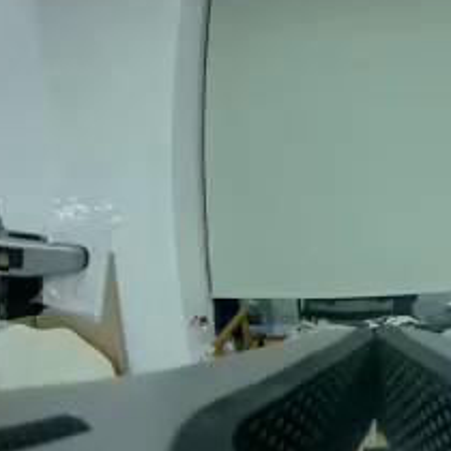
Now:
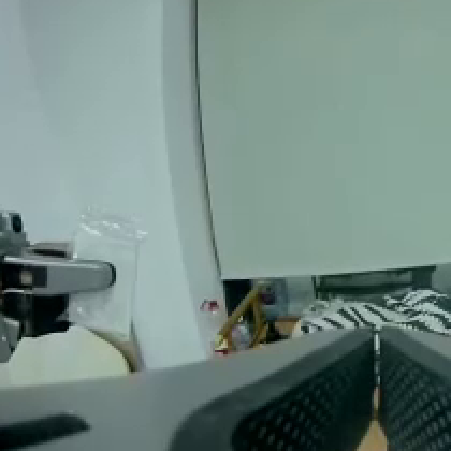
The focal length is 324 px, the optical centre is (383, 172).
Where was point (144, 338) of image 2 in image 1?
[134, 347]
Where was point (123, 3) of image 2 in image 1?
[139, 27]
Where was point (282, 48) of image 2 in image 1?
[285, 83]
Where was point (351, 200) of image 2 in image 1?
[340, 229]
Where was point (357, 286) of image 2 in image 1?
[340, 311]
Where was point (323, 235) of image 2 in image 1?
[311, 260]
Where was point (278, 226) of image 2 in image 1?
[269, 249]
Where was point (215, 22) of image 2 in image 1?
[224, 53]
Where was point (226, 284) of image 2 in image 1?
[215, 302]
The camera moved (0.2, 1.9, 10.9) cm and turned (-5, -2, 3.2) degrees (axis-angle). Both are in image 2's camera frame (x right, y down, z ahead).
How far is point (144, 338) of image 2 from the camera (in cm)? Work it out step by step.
In image 1: (134, 347)
Lens distortion: too large to triangulate
Depth by eye ≈ 115.9 cm
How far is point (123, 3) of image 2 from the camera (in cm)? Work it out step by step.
In image 1: (139, 27)
Lens distortion: too large to triangulate
Depth by eye ≈ 108.1 cm
